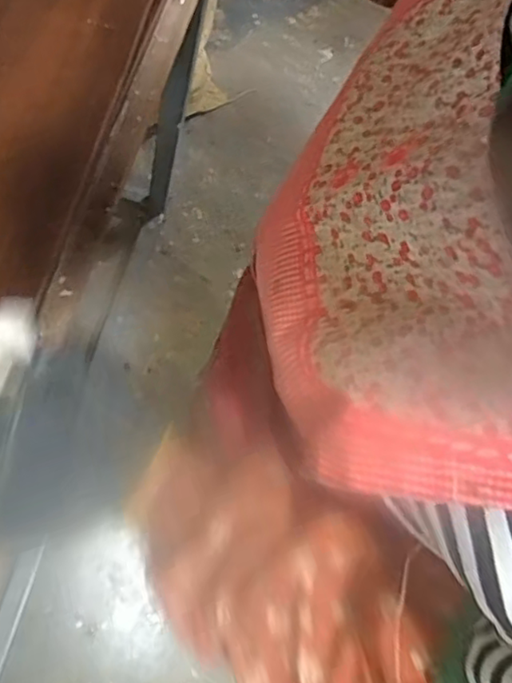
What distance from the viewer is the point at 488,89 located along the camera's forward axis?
213 millimetres

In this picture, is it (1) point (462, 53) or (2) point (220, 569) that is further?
(2) point (220, 569)

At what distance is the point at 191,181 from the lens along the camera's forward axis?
1337 mm

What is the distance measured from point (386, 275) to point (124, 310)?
1.043 meters

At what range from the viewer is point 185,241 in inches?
51.22

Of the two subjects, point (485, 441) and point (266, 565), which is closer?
point (485, 441)

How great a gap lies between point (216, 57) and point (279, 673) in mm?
1321

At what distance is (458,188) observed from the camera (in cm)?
20.8

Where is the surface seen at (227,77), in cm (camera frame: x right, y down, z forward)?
(-6.4, -61.9, 137.8)

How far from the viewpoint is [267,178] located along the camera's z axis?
4.462ft

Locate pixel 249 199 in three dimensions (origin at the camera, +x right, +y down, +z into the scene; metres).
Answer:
(-0.015, -0.315, 1.344)

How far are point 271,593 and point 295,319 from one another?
136 mm

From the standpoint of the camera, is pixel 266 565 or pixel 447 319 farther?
pixel 266 565

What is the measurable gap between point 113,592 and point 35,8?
0.985 metres

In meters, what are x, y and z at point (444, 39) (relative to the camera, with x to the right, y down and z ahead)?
(0.081, -0.130, 0.258)

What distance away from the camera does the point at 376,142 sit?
26.1 cm

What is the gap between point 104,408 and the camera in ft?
3.932

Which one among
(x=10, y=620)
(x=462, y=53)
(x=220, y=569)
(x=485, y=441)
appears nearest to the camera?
(x=485, y=441)

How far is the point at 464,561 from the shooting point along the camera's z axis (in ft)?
0.764

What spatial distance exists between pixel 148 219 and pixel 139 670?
2.489ft

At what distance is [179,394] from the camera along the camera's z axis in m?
1.241

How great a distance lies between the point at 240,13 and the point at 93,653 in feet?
4.399

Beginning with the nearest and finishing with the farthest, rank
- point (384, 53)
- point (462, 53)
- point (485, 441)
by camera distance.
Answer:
point (485, 441) < point (462, 53) < point (384, 53)
